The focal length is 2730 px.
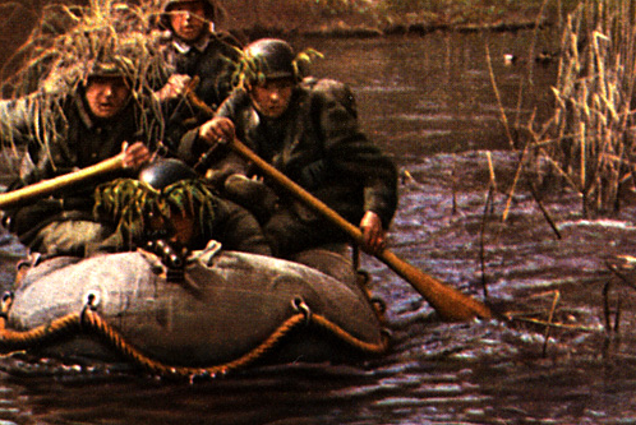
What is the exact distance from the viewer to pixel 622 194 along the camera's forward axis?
18.8 metres

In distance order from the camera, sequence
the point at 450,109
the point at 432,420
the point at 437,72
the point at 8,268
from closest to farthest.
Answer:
the point at 432,420
the point at 8,268
the point at 450,109
the point at 437,72

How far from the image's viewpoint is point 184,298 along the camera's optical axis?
430 inches

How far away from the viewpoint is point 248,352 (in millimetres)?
11096

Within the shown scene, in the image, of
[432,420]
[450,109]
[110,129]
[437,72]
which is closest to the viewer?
[432,420]

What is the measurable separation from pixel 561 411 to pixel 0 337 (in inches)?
104

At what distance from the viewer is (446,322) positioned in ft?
43.4

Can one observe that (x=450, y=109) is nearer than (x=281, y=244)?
No

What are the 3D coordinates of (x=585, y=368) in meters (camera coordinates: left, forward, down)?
(-1.16, 11.86, 0.67)

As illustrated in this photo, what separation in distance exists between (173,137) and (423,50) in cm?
2242

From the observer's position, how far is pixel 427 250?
16706mm

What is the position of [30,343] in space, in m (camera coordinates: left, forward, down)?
(1.21, 11.51, 0.55)

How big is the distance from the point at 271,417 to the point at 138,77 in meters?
2.16

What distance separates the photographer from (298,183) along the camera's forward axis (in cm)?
1295

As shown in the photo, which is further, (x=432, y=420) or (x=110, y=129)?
(x=110, y=129)

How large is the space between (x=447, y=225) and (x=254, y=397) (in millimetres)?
7190

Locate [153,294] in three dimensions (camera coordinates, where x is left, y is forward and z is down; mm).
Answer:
(657, 10930, 327)

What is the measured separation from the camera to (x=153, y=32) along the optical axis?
12.2 metres

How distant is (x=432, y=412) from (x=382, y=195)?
202 cm

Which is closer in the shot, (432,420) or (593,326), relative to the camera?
(432,420)

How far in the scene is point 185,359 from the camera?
433 inches

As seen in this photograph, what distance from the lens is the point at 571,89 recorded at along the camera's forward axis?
1728 cm

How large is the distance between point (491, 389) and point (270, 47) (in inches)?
77.5
